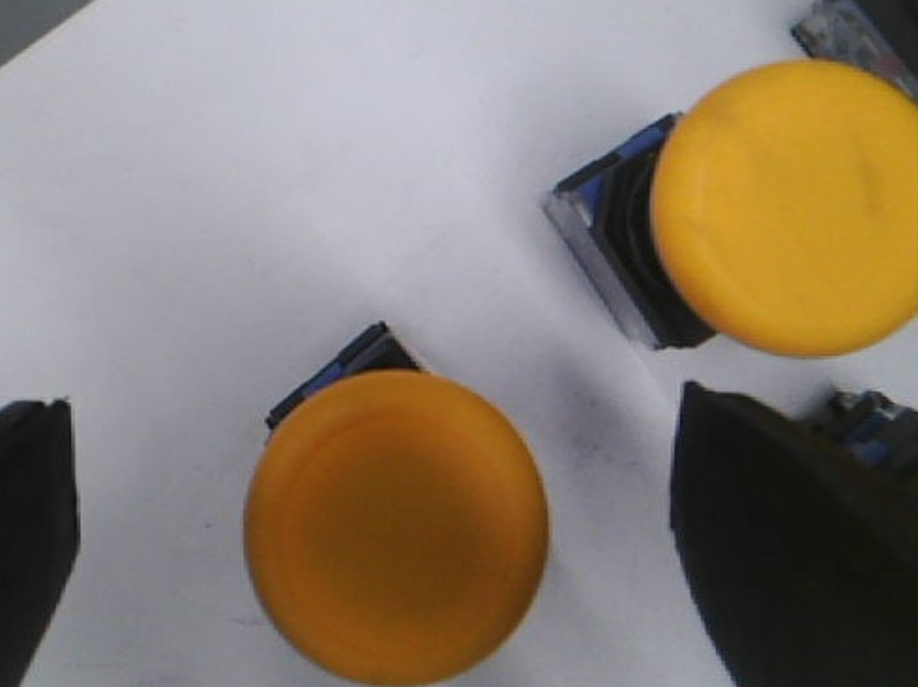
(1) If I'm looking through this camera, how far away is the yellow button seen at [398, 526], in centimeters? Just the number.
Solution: 11.4
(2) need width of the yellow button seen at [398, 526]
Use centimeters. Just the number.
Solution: 3.8
